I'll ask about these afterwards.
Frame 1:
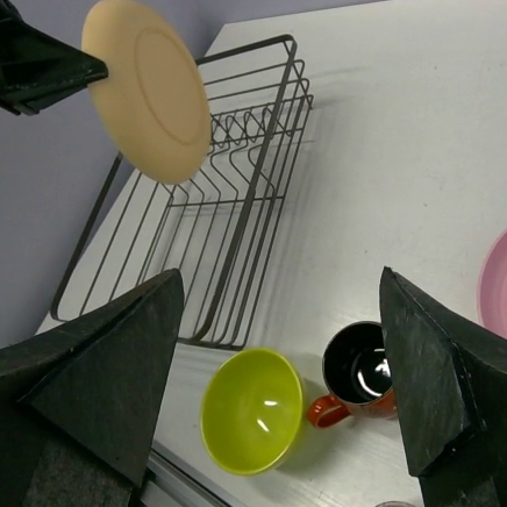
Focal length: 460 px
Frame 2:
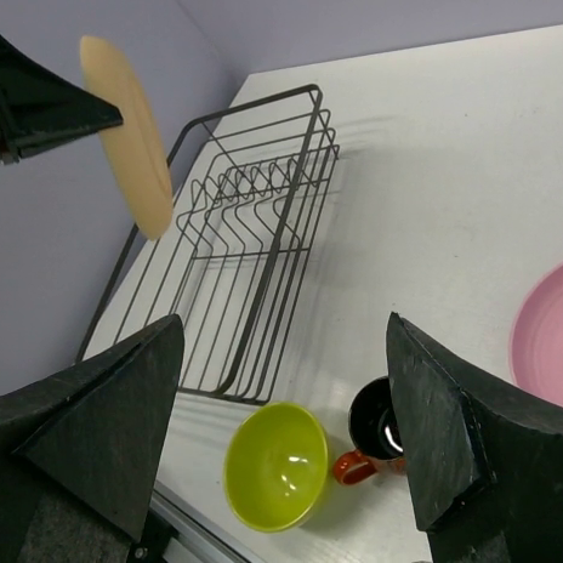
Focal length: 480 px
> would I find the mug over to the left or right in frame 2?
right
